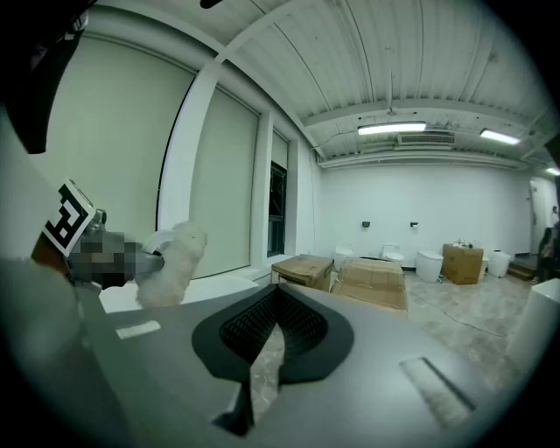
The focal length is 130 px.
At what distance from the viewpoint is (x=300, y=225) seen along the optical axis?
229.1cm

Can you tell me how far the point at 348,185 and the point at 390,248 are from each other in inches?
69.08

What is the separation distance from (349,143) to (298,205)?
206.3 centimetres

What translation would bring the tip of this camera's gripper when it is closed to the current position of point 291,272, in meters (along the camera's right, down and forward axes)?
(0.127, 0.404, 1.060)

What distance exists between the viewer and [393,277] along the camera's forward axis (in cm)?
75.9

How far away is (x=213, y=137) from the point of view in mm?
1162

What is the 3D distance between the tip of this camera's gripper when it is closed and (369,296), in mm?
1037

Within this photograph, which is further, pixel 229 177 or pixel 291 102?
pixel 291 102

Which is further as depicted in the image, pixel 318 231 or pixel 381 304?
pixel 318 231

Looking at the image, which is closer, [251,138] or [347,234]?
[251,138]

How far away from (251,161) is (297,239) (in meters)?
1.401

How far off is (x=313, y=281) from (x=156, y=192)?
4.680ft

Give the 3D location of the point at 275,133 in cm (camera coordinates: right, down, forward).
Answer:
(-6.0, -153.4, 203.1)

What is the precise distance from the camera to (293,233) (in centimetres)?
219.9

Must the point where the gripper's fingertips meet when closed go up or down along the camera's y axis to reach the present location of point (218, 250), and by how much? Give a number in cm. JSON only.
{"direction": "down", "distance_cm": 23.0}

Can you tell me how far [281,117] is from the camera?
1783 millimetres

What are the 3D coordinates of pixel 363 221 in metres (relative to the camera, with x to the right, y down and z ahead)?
(1.995, -0.020, 2.814)

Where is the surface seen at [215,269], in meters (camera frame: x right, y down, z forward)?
(-0.633, 0.467, 1.223)

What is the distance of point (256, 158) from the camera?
5.326ft

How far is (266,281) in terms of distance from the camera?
154.6 cm

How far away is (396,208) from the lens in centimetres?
240.1

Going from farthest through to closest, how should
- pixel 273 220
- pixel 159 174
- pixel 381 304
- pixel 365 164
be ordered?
pixel 365 164
pixel 273 220
pixel 159 174
pixel 381 304

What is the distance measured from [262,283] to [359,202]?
9.288 ft

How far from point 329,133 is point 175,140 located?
275.5 cm

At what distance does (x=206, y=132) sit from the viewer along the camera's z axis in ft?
3.576

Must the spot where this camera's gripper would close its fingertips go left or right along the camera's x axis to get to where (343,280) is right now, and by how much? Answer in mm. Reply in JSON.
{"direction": "right", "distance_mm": 514}

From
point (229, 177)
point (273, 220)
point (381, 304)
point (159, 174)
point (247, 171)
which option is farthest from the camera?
point (273, 220)
